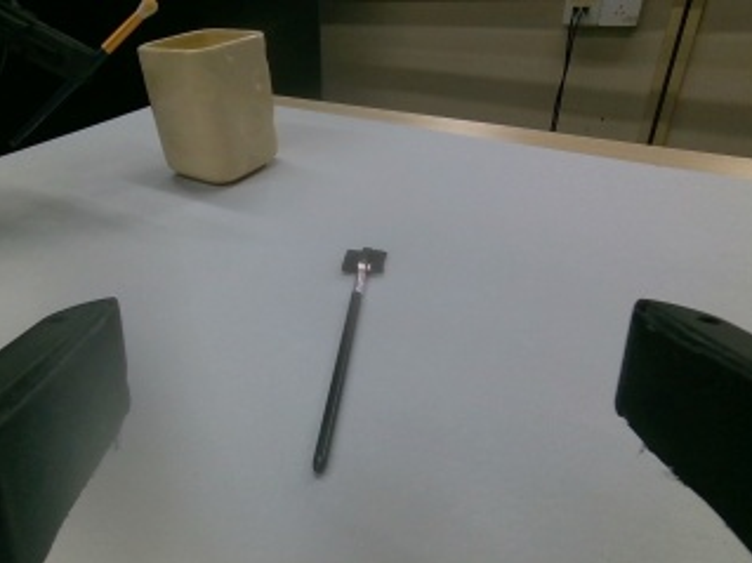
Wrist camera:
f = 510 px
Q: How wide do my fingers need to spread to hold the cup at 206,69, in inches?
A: 3.8 in
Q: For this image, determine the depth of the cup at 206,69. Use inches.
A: 15.0 in
